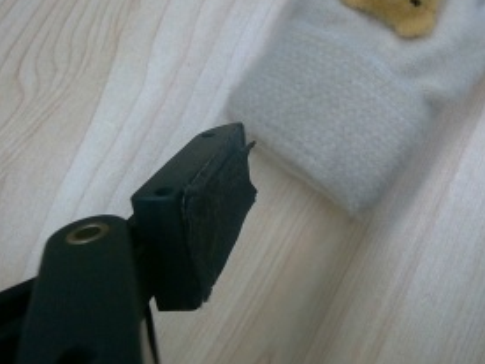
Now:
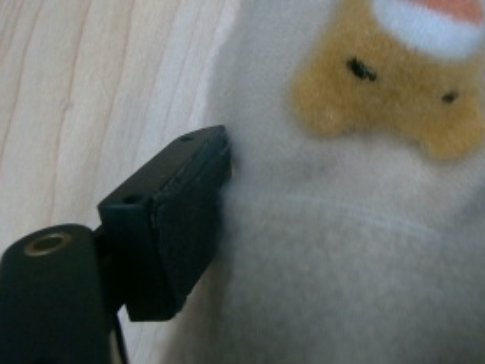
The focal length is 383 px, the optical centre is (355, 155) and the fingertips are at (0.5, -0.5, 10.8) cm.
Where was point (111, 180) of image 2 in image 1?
[226, 43]
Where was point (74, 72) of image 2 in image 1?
out of view
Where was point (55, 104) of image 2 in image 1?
out of view
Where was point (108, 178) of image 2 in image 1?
[223, 41]
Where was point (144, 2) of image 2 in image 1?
out of view
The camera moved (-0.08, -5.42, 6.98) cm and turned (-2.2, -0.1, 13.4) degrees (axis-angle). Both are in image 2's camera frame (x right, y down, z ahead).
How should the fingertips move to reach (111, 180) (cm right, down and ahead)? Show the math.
Match in image 1: (226, 43)
Lens distortion: small
Corrected for the turn = (226, 43) rotated by (2.2, 0.1, -13.4) degrees = (201, 60)
Parallax in y = 60 - 180 = -120 px
Pixels from centre = 60 - 155 = -95 px
Depth = (focal length * move down - pixels from centre * move ahead) / parallax = (383 * (-5.42) - (-95) * 6.98) / (-120) = (-2075.86 - (-663.1)) / (-120) = -1412.76 / (-120) = 11.8 cm
Right of the camera = (x - centre x) * depth / focal length = (111 - 355) * 11.8 / 383 = -7.5 cm
Down from the camera = (y - centre y) * depth / focal length = (180 - 155) * 11.8 / 383 = 0.8 cm
Offset = (right, down, depth) - fingertips = (-7.5, 0.8, 11.8) - (0.5, -0.5, 10.8) = (-8.0, 1.3, 1.0) cm
Between the fingers? no
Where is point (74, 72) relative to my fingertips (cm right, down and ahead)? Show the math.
Match in image 1: out of view, so can't triangulate
Estimated depth ≈ 12.2 cm
Right of the camera = (x - centre x) * depth / focal length = (74 - 355) * 12.2 / 383 = -9.0 cm
Down from the camera = (y - centre y) * depth / focal length = (72 - 155) * 12.2 / 383 = -2.6 cm
Offset = (right, down, depth) - fingertips = (-9.0, -2.6, 12.2) - (0.5, -0.5, 10.8) = (-9.5, -2.1, 1.4) cm
Between the fingers? no
